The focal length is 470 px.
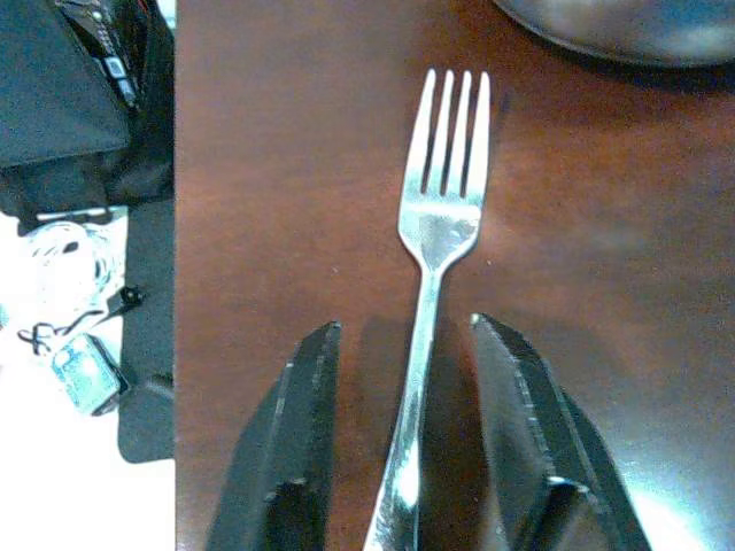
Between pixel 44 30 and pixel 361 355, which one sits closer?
pixel 361 355

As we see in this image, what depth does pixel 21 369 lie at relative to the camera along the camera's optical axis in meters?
0.749

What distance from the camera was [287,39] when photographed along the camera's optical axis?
0.163 metres

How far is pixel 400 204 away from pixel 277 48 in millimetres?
78

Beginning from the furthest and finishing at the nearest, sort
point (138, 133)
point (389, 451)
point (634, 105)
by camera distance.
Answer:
point (138, 133) → point (634, 105) → point (389, 451)

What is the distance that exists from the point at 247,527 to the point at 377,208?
0.306 feet

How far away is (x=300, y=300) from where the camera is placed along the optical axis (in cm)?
13.0

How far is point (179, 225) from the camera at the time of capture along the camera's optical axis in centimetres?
14.4

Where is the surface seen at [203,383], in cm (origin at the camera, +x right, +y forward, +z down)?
(-4.5, 12.5, 3.0)

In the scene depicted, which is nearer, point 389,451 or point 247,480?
point 247,480

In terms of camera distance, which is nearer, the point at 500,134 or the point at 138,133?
the point at 500,134

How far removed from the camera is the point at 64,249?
78.6cm

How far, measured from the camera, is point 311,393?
8.0 cm

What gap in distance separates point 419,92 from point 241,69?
0.064 m

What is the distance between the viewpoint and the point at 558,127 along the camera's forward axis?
0.136 m

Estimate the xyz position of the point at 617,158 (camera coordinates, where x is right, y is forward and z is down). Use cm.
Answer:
(7.0, 13.2, -3.3)

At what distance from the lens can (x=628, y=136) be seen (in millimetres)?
133

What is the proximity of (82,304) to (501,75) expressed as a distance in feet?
2.672

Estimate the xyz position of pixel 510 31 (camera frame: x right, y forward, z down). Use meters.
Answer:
(0.045, 0.149, -0.078)

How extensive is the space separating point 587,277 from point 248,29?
0.143 metres

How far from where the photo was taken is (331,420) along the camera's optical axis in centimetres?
8.3

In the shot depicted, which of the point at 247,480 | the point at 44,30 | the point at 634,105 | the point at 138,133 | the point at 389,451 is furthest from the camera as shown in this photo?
the point at 138,133

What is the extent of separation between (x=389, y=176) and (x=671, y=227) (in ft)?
0.255
